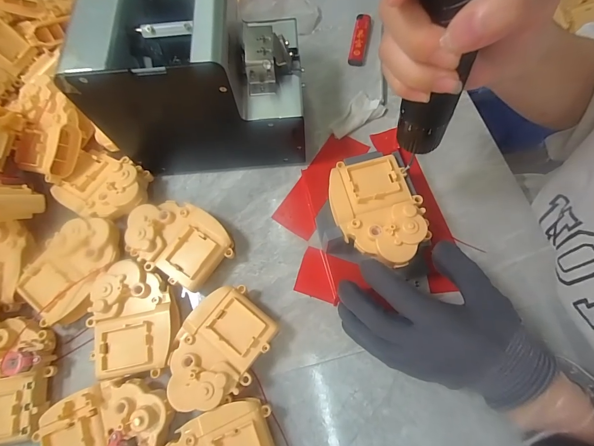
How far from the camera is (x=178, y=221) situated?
1.014 feet

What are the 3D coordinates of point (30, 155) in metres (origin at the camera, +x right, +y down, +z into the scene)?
(-0.268, -0.068, 0.315)

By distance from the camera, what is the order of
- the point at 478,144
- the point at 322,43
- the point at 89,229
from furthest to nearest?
the point at 322,43, the point at 478,144, the point at 89,229

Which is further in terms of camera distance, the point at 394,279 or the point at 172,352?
the point at 172,352

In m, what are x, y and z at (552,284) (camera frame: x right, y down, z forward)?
(0.240, 0.057, 0.296)

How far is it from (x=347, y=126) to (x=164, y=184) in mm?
219

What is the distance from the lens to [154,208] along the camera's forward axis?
31.0 centimetres

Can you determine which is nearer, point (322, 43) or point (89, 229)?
point (89, 229)

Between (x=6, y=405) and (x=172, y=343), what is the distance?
0.14 meters

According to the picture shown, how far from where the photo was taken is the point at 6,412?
258 mm

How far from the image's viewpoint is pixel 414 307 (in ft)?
0.73

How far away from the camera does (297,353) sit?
289mm

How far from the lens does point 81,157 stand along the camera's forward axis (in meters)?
0.34

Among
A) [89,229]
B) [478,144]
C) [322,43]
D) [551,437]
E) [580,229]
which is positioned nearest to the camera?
[551,437]

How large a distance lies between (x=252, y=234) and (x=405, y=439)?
0.23 meters

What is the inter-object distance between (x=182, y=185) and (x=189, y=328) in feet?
0.53

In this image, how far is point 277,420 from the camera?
269 mm

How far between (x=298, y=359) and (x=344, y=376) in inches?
1.70

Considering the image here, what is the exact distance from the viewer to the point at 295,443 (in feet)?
0.86

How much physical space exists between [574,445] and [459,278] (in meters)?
0.12

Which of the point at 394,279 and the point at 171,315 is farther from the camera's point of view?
the point at 171,315

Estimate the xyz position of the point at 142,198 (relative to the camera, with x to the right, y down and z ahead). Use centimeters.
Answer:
(-15.7, -2.5, 32.0)

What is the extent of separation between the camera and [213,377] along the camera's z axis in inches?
9.85
